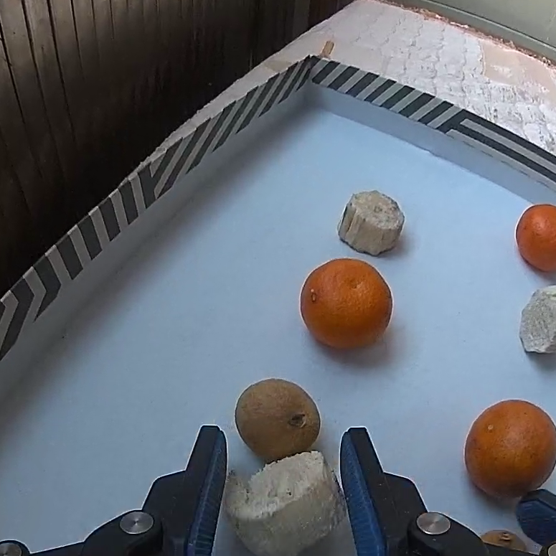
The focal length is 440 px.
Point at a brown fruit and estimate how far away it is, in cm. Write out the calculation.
Pixel: (278, 417)
Edge pixels: (237, 430), (316, 406)
Size in the image = sqrt((316 - 237)^2 + (430 - 406)^2) = 83 px
Real size: about 2.4 cm
Depth = focal length * real size / size in the image = 440 * 2.4 / 83 = 12.7 cm
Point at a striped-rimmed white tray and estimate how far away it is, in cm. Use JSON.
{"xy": [459, 130], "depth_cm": 22.0}
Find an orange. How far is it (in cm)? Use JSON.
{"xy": [511, 448], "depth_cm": 11.6}
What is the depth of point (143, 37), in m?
0.317
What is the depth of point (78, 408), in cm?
13.9
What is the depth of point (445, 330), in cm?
17.0
